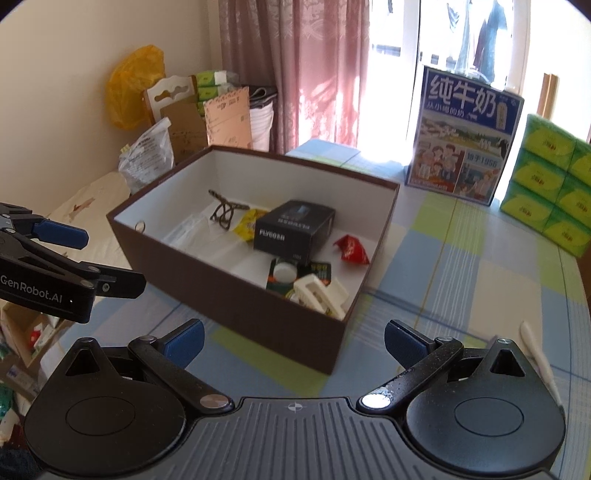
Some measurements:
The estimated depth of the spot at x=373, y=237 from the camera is 435mm.
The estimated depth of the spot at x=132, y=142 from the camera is 1379mm.
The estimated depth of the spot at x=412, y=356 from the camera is 102mm.
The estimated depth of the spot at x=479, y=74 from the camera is 1080mm.
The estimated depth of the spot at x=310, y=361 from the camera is 279mm.
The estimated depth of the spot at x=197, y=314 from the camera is 344mm.
